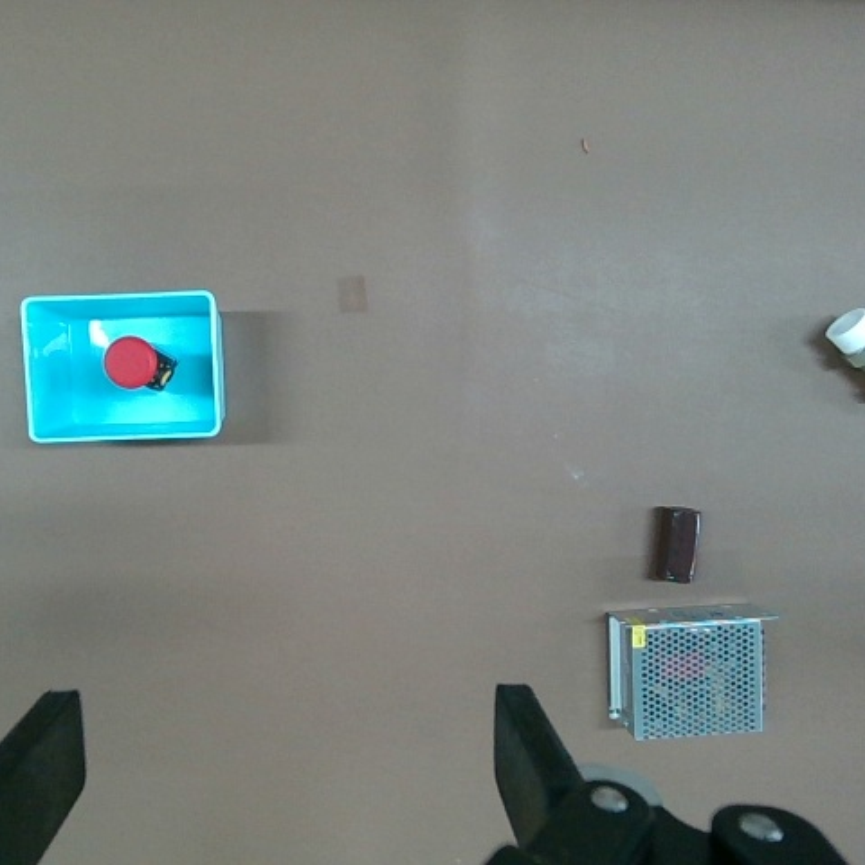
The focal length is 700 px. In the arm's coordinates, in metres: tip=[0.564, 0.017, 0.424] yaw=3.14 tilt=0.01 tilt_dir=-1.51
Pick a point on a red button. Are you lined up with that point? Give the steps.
Red button: at (128, 361)
Going straight down, the gripper lands at: (326, 474)
Error right in the image ≈ -0.142 m
Error up in the image ≈ 0.097 m
Image right, in the arm's axes = (cos(yaw), sin(yaw)) = (cos(3.14), sin(3.14)) = (-1.000, 0.002)
Image up, in the arm's axes = (-sin(yaw), cos(yaw)) = (-0.002, -1.000)
Move = error right × image right + error up × image up = -0.142 × (-1.000, 0.002) + 0.097 × (-0.002, -1.000) = (0.142, -0.097) m
New position = tip + move = (0.564, 0.017) + (0.142, -0.097) = (0.706, -0.080) m
Distance to move = √(0.142² + (-0.097)²) = 0.172 m
Lined up (within 0.02 m)? 0.172 ≥ 0.02, so no
